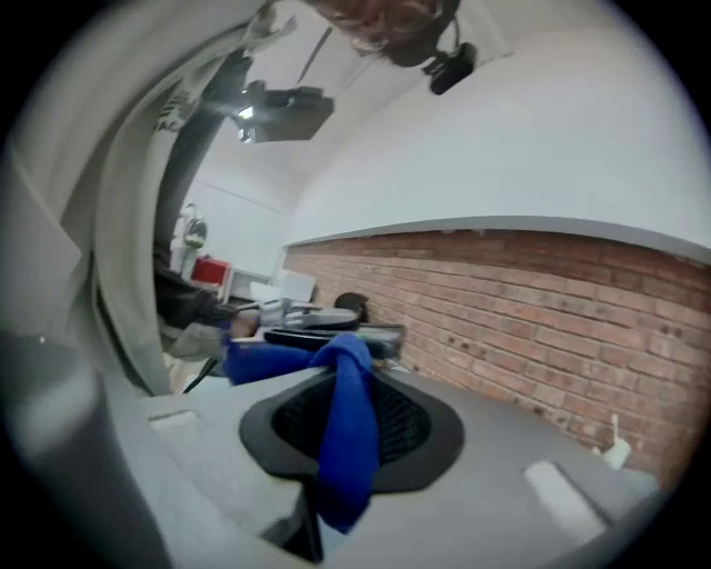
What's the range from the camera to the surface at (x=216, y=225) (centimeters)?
270.2 cm

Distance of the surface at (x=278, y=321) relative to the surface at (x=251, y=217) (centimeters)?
375.2 cm

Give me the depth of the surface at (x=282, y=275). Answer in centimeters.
161.6 cm

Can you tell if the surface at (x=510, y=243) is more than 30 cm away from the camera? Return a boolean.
true

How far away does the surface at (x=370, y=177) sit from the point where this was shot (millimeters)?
1112 mm

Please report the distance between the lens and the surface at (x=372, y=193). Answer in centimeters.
103.3 cm

